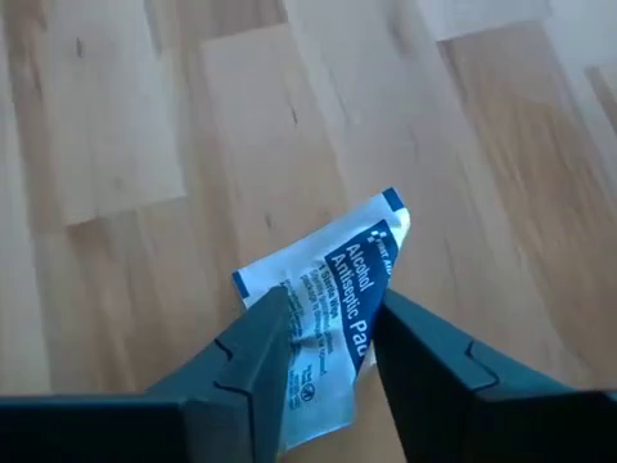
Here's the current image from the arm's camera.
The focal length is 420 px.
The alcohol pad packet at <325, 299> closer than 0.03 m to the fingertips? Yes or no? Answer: yes
